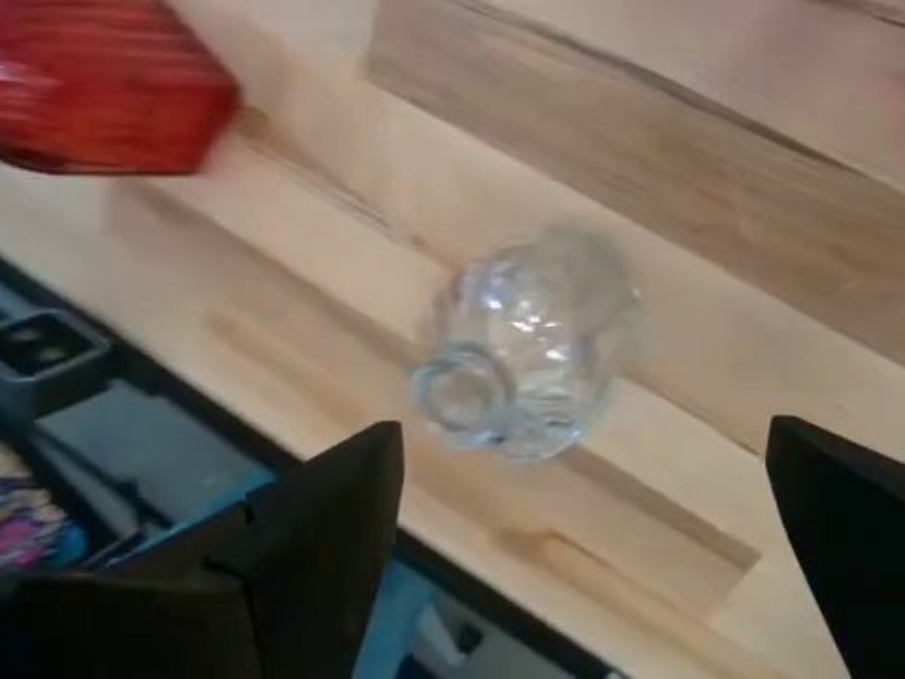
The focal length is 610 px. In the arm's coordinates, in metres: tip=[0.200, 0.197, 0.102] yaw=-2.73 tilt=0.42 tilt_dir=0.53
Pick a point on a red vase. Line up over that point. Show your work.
Red vase: at (78, 85)
Spot straight below the gripper: (697, 275)
Error right in the picture ≈ -0.192 m
Error up in the picture ≈ 0.058 m
Picture right, in the arm's axes = (cos(yaw), sin(yaw)) = (cos(-2.73), sin(-2.73)) = (-0.916, -0.400)
Picture up, in the arm's axes = (-sin(yaw), cos(yaw)) = (0.400, -0.916)
Move = error right × picture right + error up × picture up = -0.192 × (-0.916, -0.400) + 0.058 × (0.400, -0.916) = (0.199, 0.024) m
Target = tip + move = (0.200, 0.197) + (0.199, 0.024) = (0.399, 0.221) m
Distance to move = √(0.199² + 0.024²) = 0.200 m
Lined up already (within 0.02 m)? 0.200 ≥ 0.02, so no
